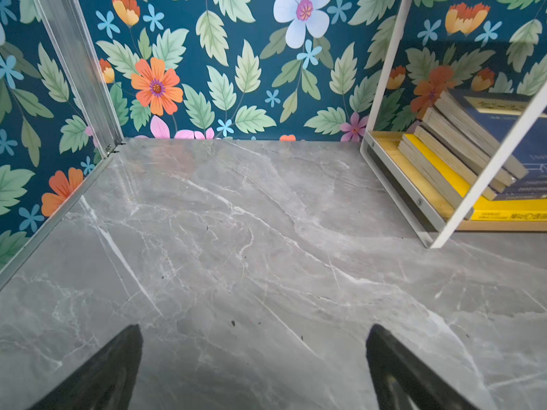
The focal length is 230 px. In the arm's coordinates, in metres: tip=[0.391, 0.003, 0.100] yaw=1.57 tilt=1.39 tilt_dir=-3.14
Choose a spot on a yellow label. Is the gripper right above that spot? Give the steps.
Yellow label: pixel (488, 106)
Where the gripper would land: (250, 409)
Error right in the picture: about 0.263 m
Error up in the picture: about 0.222 m
Picture right, in the arm's axes = (cos(yaw), sin(yaw)) = (cos(1.57), sin(1.57)) = (0.001, 1.000)
Picture up, in the arm's axes = (-sin(yaw), cos(yaw)) = (-1.000, 0.001)
Move = error right * picture right + error up * picture up = 0.263 * (0.001, 1.000) + 0.222 * (-1.000, 0.001) = (-0.222, 0.263) m
Target = tip + move = (0.391, 0.003) + (-0.222, 0.263) = (0.169, 0.266) m
Distance to move = sqrt((-0.222)^2 + 0.263^2) = 0.344 m
Lined up (within 0.02 m)? 0.344 >= 0.02, so no
